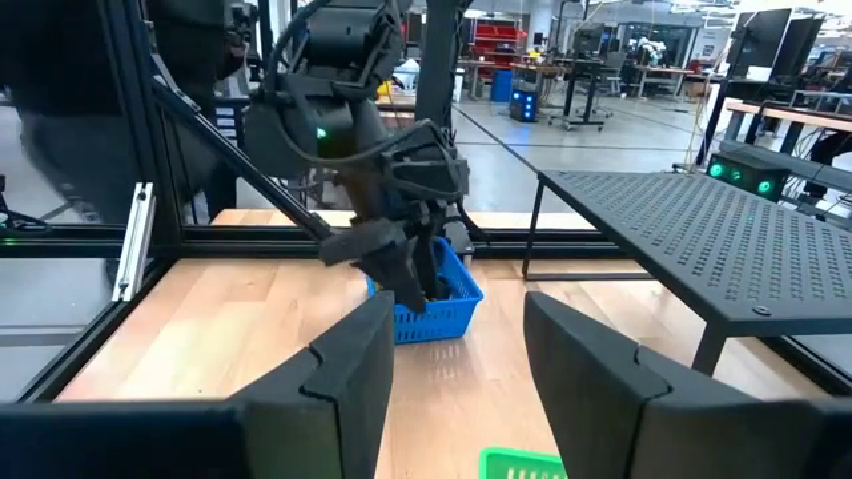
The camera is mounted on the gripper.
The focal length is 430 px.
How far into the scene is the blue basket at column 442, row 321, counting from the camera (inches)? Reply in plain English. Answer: The camera's distance to the blue basket at column 442, row 321 comes out to 17.6 inches.
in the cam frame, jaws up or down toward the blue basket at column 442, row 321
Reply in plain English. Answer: In my own camera frame, to point at the blue basket at column 442, row 321 I have to go down.
